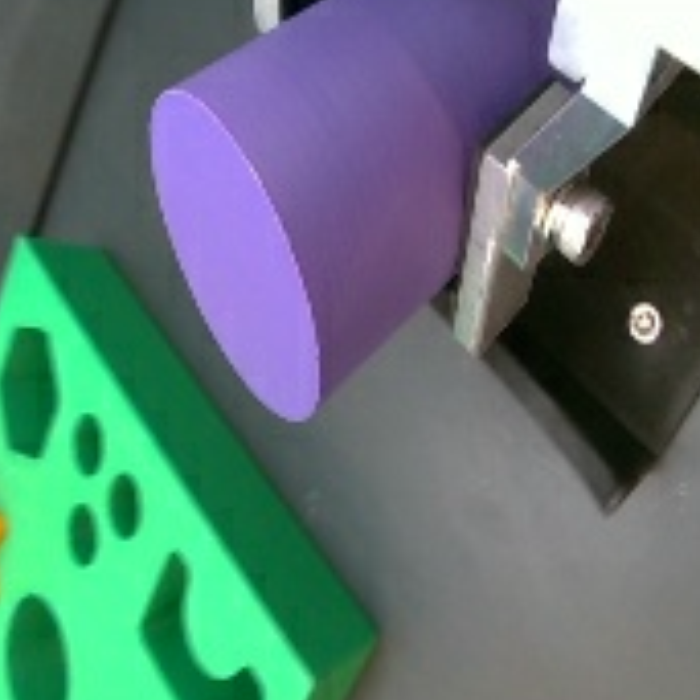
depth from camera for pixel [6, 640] ~33cm.
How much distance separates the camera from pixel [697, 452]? ~21cm.
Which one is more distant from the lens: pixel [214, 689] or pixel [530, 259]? Pixel [214, 689].
